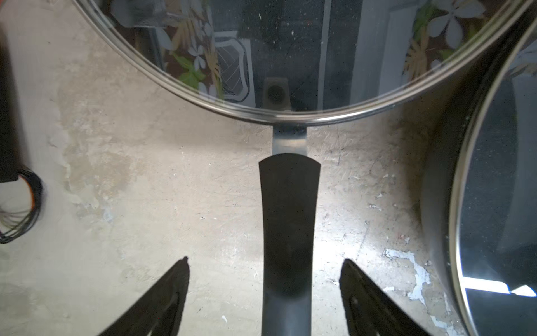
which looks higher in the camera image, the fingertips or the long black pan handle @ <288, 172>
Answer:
The long black pan handle @ <288, 172> is higher in the camera image.
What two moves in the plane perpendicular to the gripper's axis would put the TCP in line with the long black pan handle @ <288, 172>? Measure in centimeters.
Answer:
Move the gripper 1.2 centimeters to the right and 3.6 centimeters up.
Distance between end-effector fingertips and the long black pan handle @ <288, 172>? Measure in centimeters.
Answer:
It's 5.0 centimeters.
